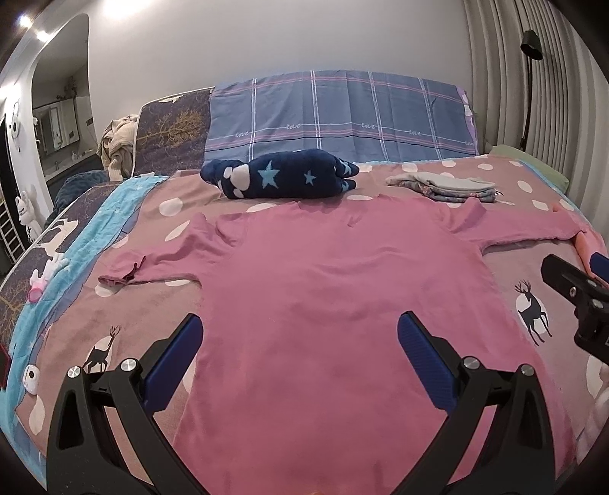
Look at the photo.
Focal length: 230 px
Q: Report the depth value at the surface at [382, 157].
A: 55.8 centimeters
B: 32.2 centimeters
C: 96.5 centimeters
D: 167.0 centimeters
A: C
Q: Between the surface at [250, 124] and the surface at [381, 307], which is further from where the shot was taken?
A: the surface at [250, 124]
B: the surface at [381, 307]
A: A
Q: What's the range from the camera to the surface at [284, 364]?
A: 33.1 centimeters
B: 19.7 centimeters
A: B
Q: Could you tell me how far apart the surface at [419, 148] and the surface at [305, 94] really are?
A: 115.5 centimeters
B: 400.7 centimeters
C: 62.0 centimeters
D: 215.1 centimeters
A: C
